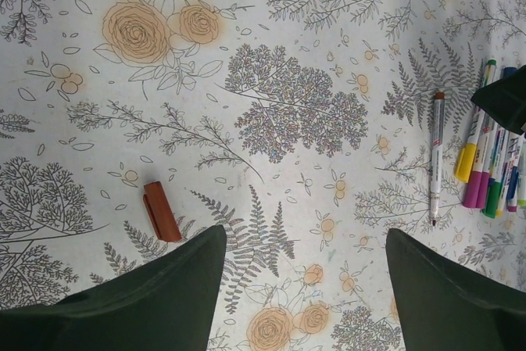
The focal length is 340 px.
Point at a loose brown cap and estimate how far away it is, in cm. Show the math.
Pixel: (161, 211)
Opposite edges: (148, 184), (171, 241)
Span in the image = √((171 - 148)² + (241 - 184)²) = 61 px
Real span ≈ 4.1 cm
Depth = focal length × real span / span in the image = 340 × 4.1 / 61 = 22.9 cm
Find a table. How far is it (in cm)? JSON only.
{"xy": [73, 125], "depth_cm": 20.3}
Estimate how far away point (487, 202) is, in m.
0.386
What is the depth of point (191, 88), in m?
0.233
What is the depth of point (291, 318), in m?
0.282
